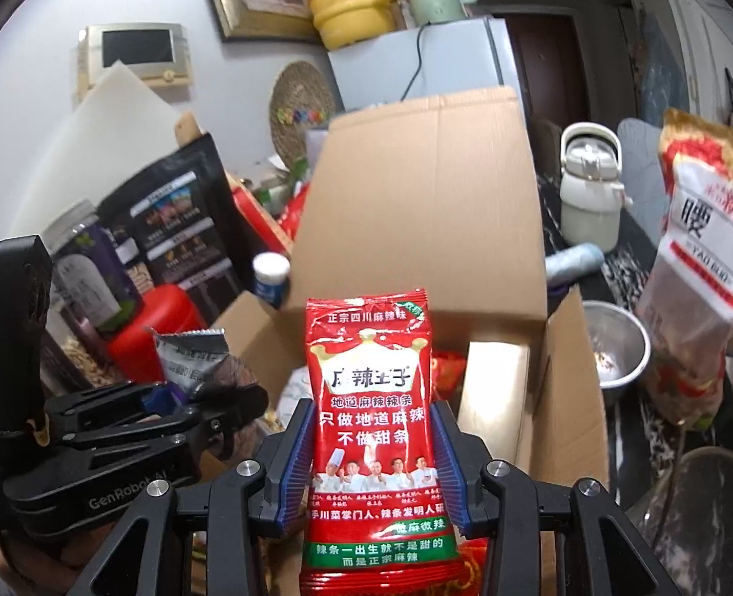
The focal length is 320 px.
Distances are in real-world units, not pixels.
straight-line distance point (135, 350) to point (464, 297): 10.6 inches
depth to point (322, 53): 32.1 inches
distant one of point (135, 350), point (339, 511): point (135, 350)
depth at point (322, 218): 11.9 inches
